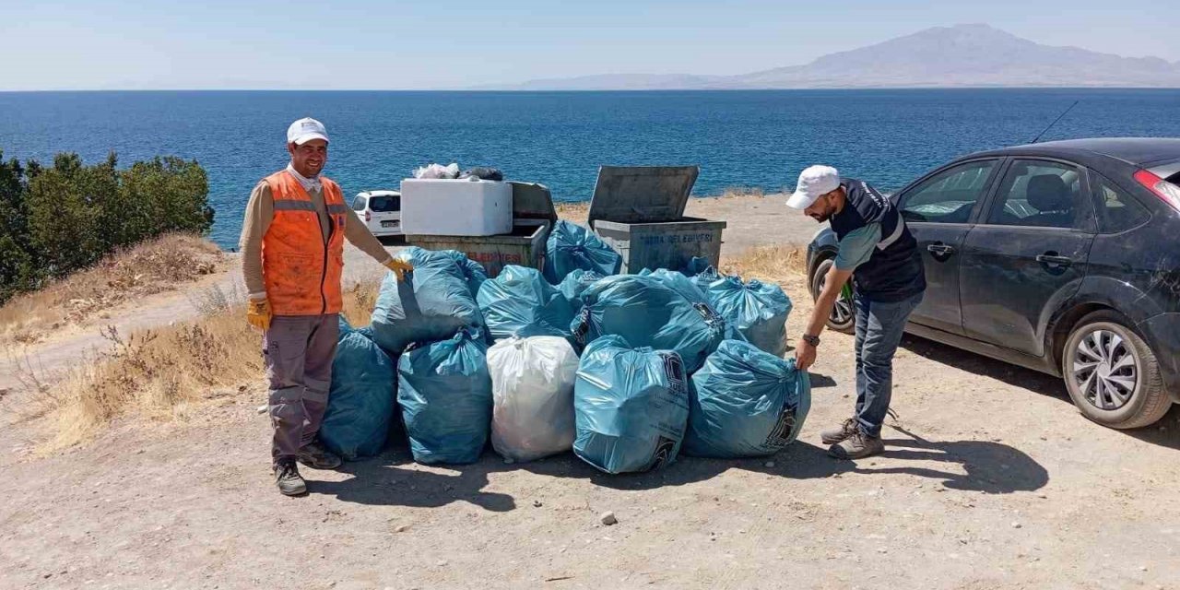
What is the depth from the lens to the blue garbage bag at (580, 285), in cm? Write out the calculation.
Edge pixels: (603, 275), (573, 309)
Actual span parallel to the image plane ~ 30.0 cm
Apparent span = sqrt((603 - 573)**2 + (309 - 275)**2) = 45 px
Focal length ~ 910 px
Distance from the camera = focal length * actual span / apparent span = 910 * 30.0 / 45 = 606.7 cm
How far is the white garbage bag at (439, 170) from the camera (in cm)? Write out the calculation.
Edge pixels: (412, 171), (460, 171)
Actual span parallel to the image plane ~ 40.4 cm
Apparent span = 460 - 412 = 48 px
Distance from the camera = focal length * actual span / apparent span = 910 * 40.4 / 48 = 765.9 cm
